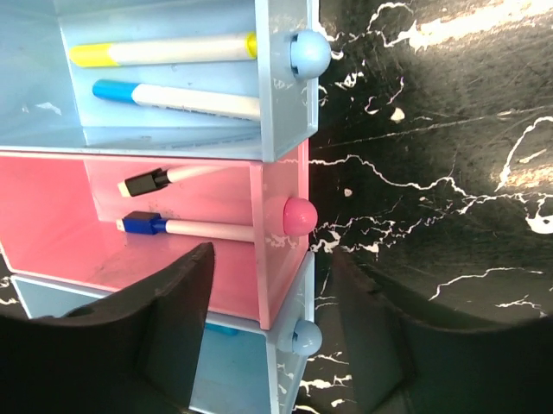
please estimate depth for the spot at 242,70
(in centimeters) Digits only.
18.2
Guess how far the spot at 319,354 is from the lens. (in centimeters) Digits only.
24.1
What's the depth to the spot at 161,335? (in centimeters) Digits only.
8.2
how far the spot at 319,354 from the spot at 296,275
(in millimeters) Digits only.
91
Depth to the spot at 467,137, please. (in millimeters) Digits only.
163
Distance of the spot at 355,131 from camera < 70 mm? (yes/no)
No.
